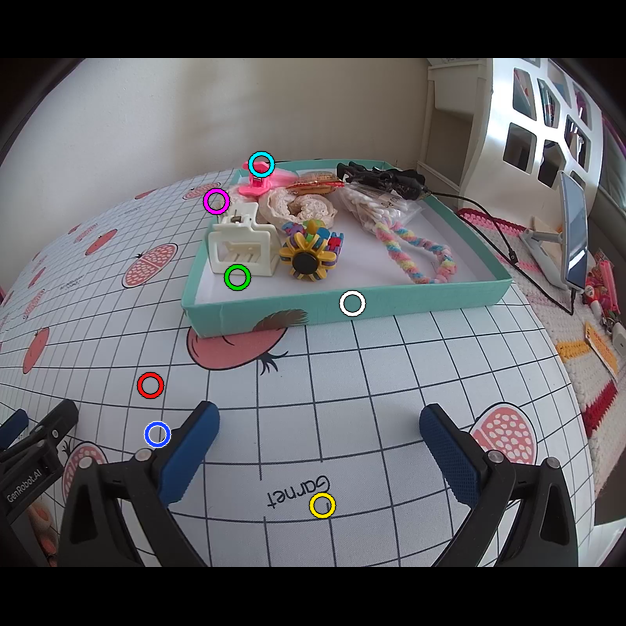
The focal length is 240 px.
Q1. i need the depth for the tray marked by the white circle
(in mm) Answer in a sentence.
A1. Measured from the camera, the tray marked by the white circle is 138 millimetres away.

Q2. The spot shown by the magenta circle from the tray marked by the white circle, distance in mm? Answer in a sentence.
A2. The distance separating the spot shown by the magenta circle and the tray marked by the white circle is roughly 282 millimetres.

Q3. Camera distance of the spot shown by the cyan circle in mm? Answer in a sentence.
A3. From the viewpoint of this photo, the spot shown by the cyan circle is 178 millimetres away.

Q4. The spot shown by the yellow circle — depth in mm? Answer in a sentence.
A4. From where the picture was taken, the spot shown by the yellow circle is about 88 millimetres away.

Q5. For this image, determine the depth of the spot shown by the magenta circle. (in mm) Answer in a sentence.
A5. Relative to the camera, the spot shown by the magenta circle sits at a depth of 289 millimetres.

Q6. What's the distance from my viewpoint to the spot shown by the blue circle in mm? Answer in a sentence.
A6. The spot shown by the blue circle sits 102 millimetres from the camera.

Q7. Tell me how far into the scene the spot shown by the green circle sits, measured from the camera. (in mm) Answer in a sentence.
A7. Relative to the camera, the spot shown by the green circle sits at a depth of 177 millimetres.

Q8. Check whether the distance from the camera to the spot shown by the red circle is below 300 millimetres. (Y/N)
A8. Y

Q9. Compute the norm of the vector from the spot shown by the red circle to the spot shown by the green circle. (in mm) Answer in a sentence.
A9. Going straight from the spot shown by the red circle to the spot shown by the green circle covers 103 millimetres.

